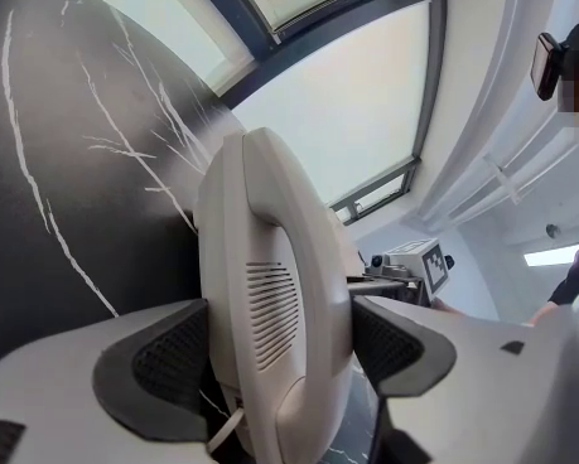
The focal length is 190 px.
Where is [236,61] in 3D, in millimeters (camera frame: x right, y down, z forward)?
(-187, -600, 501)

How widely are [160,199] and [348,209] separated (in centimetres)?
245.8

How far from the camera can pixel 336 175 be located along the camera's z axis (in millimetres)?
1542

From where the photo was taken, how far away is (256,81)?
1.766 feet

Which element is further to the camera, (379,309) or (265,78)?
(265,78)

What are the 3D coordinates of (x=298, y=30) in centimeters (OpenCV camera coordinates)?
(3.5, -65.8, 42.6)

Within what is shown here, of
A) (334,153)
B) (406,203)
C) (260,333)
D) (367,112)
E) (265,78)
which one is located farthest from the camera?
(406,203)

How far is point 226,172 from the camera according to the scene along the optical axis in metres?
0.104

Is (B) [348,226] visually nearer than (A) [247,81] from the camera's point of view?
No

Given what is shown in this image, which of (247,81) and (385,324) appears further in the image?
(247,81)

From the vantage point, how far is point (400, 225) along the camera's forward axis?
3322 millimetres

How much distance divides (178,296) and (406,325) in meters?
0.116

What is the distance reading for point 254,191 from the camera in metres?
0.102

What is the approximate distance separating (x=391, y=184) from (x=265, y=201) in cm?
252.6

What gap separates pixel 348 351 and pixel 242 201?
4.06 inches

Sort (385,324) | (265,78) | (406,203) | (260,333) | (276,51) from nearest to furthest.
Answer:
(385,324), (260,333), (276,51), (265,78), (406,203)

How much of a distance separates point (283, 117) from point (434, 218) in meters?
3.034

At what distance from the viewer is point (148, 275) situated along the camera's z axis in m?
0.088

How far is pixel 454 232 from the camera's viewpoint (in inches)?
115.88

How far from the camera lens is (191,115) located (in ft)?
0.651

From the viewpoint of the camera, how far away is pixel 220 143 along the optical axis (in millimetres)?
243

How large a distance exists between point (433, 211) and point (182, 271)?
3369 millimetres

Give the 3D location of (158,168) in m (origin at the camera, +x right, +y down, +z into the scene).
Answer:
(-0.101, -0.047, 0.122)
